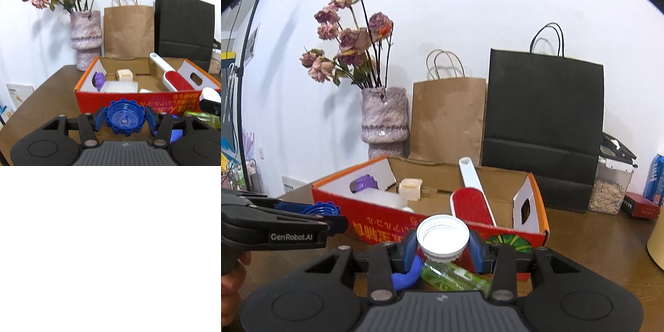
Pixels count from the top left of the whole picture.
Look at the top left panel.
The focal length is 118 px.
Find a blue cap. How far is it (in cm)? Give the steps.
Pixel: (125, 117)
Opposite edges: (105, 113), (144, 121)
Apparent size = √((144 − 105)² + (121 − 113)²) = 40 px
True size ≈ 4.7 cm
Depth = focal length × true size / apparent size = 118 × 4.7 / 40 = 13.9 cm
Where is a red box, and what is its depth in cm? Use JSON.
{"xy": [142, 102], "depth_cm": 20.9}
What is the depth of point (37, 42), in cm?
51.7
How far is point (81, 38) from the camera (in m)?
0.392
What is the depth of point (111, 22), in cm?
44.7
